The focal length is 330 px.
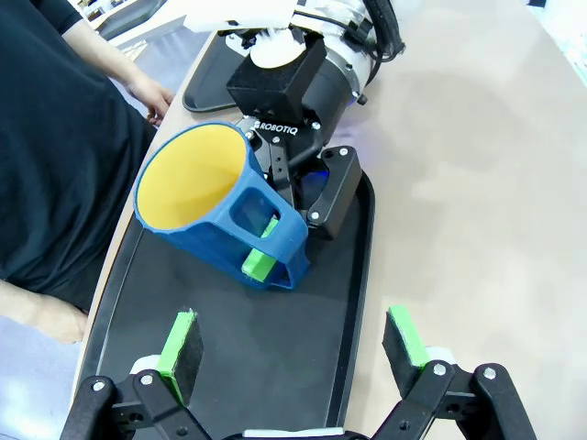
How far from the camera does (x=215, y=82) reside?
45.9 cm

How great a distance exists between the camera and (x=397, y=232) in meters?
0.269

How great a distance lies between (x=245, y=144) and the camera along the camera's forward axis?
183 mm

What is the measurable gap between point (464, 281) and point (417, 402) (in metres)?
0.183

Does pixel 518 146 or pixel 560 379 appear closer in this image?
pixel 560 379

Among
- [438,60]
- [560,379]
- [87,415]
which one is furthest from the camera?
[438,60]

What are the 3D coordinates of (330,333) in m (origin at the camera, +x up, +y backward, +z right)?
(-0.081, -0.243, 0.029)

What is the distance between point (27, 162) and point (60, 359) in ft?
5.137

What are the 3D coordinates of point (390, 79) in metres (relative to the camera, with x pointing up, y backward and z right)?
(0.177, -0.360, 0.118)

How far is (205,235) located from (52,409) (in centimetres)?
185.7

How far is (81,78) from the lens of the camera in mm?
364

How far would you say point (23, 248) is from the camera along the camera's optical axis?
1.081ft

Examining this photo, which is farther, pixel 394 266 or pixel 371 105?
pixel 371 105

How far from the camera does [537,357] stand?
18.5 centimetres

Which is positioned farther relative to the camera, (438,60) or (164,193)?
(438,60)

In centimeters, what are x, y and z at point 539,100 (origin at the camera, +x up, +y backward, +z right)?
(14.5, -28.5, 28.3)

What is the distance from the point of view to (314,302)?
0.259 metres

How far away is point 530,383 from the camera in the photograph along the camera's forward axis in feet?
0.584

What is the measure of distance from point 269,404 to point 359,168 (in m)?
0.187

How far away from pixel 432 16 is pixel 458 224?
0.364m

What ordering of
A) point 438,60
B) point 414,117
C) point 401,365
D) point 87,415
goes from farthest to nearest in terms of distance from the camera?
point 438,60 → point 414,117 → point 401,365 → point 87,415

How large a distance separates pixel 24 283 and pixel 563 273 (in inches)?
24.73

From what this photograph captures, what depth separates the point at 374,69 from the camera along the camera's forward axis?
0.269 m
